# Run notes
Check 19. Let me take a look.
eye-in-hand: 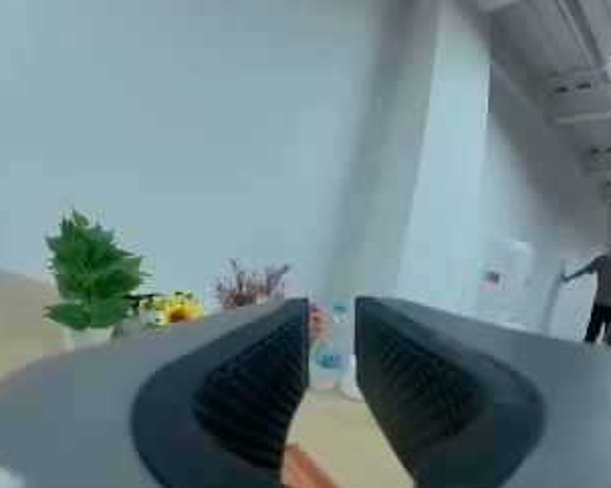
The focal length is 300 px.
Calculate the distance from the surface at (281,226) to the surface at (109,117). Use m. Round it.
0.7 metres or so.
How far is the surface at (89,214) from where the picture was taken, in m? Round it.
I'd say 0.9 metres.
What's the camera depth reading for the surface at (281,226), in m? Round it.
It's about 1.2 metres away.
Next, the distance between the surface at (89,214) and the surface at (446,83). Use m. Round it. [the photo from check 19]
1.6 metres
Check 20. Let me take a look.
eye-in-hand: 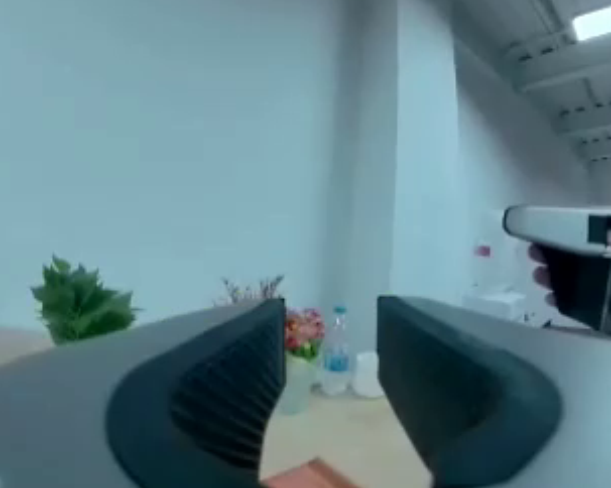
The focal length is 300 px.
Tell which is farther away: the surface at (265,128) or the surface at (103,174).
the surface at (265,128)
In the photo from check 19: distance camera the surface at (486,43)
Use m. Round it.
Roughly 1.3 metres.
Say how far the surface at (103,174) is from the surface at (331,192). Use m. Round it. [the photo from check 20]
Straight line: 0.9 metres.
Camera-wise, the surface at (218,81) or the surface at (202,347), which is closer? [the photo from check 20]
Pretty sure it's the surface at (202,347).
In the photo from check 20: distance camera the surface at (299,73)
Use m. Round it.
Roughly 1.2 metres.
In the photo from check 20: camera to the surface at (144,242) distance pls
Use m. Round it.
The surface at (144,242) sits about 1.0 metres away.
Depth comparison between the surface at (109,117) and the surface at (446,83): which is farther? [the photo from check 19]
The surface at (446,83), it's more distant.
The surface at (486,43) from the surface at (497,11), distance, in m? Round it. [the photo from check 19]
About 0.6 metres.
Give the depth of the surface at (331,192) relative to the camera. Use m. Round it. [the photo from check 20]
That's 1.3 metres.
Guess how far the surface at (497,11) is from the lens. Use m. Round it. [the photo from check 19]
Looks like 1.5 metres.
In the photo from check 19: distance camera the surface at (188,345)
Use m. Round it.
Its depth is about 0.1 metres.
